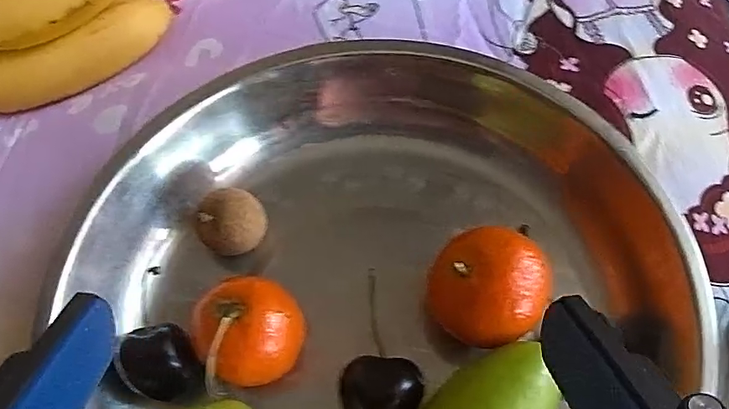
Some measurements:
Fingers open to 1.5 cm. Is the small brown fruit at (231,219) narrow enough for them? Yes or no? no
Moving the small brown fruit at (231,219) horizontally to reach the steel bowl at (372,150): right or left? right
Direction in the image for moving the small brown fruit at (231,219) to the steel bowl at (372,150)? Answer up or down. up
